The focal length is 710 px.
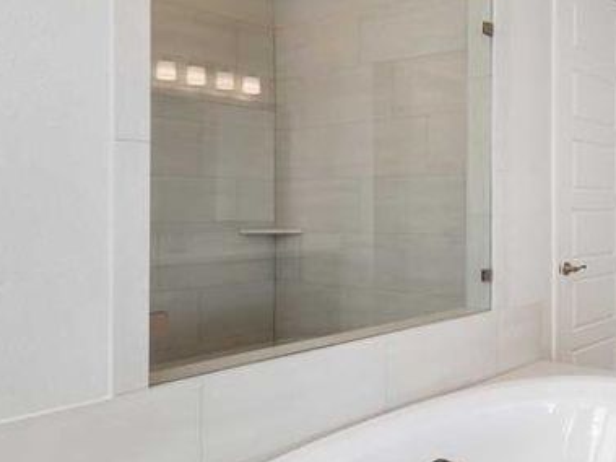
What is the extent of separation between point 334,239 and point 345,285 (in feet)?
0.51

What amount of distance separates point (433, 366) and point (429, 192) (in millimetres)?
615

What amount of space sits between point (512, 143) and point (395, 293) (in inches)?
28.9

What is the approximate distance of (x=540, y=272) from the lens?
2683mm

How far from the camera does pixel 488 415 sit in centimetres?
197

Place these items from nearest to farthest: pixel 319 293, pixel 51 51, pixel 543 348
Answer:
pixel 51 51 < pixel 319 293 < pixel 543 348

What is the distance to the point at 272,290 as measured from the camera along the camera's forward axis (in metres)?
2.11

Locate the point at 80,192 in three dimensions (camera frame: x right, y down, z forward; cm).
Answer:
(-41, -8, 148)

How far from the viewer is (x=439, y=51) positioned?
8.03 feet

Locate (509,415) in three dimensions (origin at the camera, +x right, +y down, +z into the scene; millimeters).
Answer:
(597, 539, 2007)

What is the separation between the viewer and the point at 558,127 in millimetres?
2744

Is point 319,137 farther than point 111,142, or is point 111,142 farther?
point 319,137

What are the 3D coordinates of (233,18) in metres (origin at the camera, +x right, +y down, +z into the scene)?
(-0.19, -0.60, 2.06)

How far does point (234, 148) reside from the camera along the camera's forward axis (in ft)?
6.73

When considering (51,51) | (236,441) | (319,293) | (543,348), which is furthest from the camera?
(543,348)

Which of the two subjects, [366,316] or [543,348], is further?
[543,348]

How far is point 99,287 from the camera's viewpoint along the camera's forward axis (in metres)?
1.51

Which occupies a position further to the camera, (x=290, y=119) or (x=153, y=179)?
(x=290, y=119)

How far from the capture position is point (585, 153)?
117 inches

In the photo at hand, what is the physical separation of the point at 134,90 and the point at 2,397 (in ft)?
2.03

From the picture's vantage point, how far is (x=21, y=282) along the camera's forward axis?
142 cm

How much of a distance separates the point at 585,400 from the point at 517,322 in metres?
0.53

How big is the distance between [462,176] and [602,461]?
107cm
